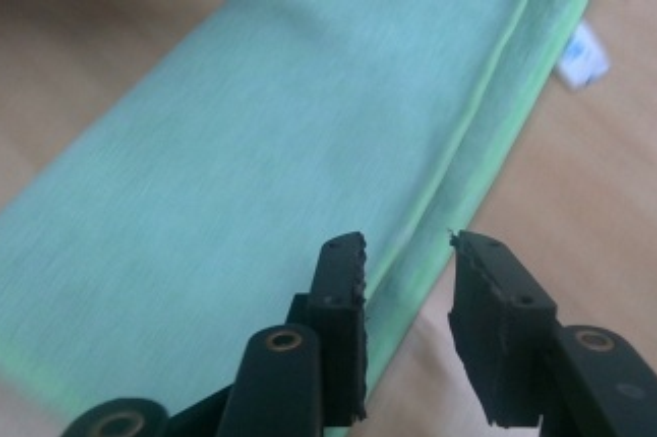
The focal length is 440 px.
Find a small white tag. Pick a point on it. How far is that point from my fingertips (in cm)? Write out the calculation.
Where the fingertips would meet: at (406, 269), depth ≈ 11.2 cm
Small white tag: at (584, 55), depth ≈ 18.2 cm
Ahead = object depth − fingertip depth = 18.2 − 11.2 = 7.0 cm
Right of the fingertips ≈ 8.0 cm
Down from the fingertips ≈ -8.4 cm
Total distance = √(ahead² + right² + down²) = √(7.0² + 8.0² + (-8.4)²) = 13.5 cm
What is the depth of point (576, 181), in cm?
15.7
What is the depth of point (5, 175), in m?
0.16
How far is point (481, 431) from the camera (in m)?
0.12
